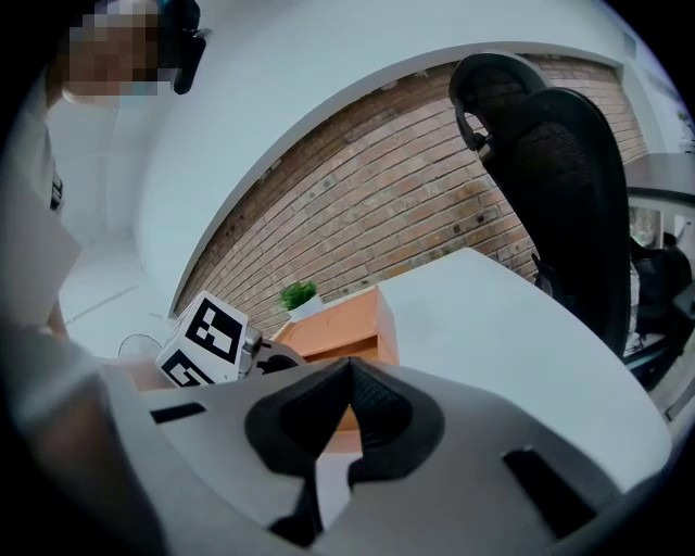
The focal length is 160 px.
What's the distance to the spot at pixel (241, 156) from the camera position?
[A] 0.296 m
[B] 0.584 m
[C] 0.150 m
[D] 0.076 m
B
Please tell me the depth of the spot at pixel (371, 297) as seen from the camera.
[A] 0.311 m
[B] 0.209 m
A
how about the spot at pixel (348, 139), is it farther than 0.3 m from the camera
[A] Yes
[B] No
A
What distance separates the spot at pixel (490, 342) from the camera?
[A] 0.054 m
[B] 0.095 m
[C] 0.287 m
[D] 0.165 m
D
